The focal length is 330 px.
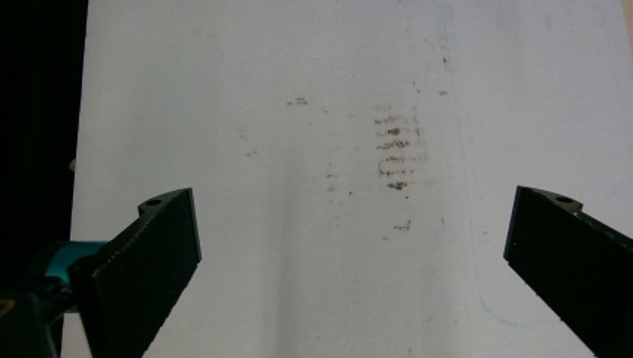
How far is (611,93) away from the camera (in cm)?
31.3

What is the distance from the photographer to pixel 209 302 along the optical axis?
0.227 m

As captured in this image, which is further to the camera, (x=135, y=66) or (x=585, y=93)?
(x=585, y=93)

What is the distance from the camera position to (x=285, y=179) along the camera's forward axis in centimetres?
24.9

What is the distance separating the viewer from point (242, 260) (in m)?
0.235

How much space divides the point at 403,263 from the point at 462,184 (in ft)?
0.276

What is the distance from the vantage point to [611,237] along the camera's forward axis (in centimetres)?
6.6

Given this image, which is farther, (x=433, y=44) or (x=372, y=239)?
(x=433, y=44)

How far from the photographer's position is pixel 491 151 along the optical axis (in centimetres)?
28.1

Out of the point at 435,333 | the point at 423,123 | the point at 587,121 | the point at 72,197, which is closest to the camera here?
the point at 72,197

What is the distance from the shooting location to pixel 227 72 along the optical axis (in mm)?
256

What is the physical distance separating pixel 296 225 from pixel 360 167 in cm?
6.9

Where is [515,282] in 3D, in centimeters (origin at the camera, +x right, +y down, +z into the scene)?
(16.5, 8.5, 26.5)

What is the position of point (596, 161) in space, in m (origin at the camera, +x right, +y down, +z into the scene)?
(0.260, -0.016, 0.297)

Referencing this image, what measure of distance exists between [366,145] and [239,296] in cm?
15.0

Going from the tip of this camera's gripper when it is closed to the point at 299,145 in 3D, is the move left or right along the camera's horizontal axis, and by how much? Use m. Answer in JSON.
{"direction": "left", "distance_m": 0.021}

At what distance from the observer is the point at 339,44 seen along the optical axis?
275 millimetres

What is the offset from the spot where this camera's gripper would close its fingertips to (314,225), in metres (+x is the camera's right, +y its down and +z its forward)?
(-0.010, 0.027, 0.135)

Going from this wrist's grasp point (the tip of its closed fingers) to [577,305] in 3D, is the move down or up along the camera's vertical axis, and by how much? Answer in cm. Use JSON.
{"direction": "down", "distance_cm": 2.1}

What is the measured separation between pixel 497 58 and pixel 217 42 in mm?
251

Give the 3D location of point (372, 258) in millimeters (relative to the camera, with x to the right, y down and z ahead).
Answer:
(44, 61, 250)

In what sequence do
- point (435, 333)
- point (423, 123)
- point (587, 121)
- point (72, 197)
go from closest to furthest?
point (72, 197), point (435, 333), point (423, 123), point (587, 121)

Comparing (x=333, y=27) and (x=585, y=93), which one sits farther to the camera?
(x=585, y=93)

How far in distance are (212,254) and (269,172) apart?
0.073 meters

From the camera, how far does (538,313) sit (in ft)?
0.865

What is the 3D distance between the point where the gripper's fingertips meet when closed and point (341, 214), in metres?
0.141

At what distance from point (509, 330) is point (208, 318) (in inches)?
9.22
